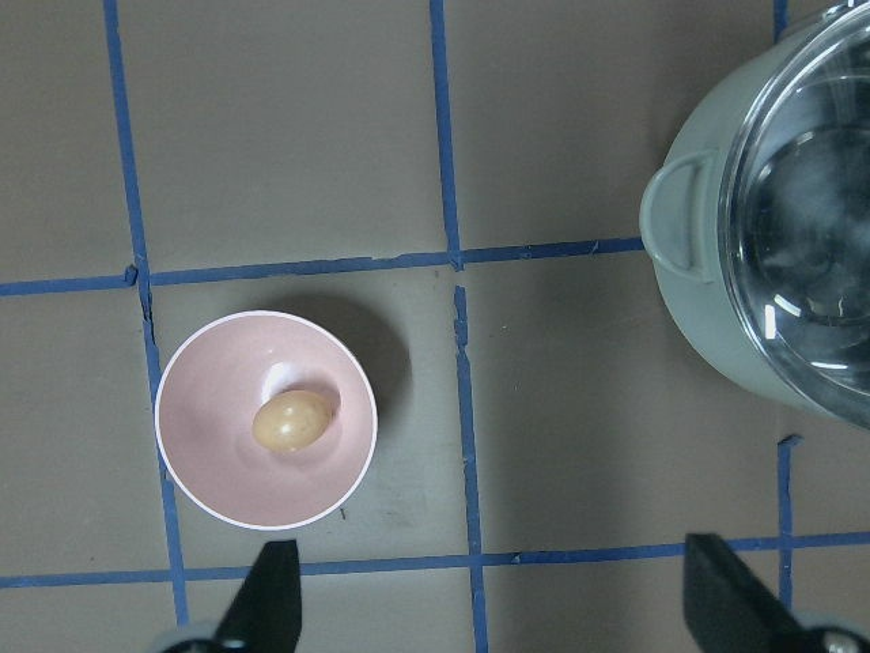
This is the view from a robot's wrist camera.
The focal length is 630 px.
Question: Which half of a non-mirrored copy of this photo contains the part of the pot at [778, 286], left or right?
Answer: right

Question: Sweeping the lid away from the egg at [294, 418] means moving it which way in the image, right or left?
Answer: right

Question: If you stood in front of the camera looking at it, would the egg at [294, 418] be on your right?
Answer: yes

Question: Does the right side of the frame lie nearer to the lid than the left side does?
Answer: yes

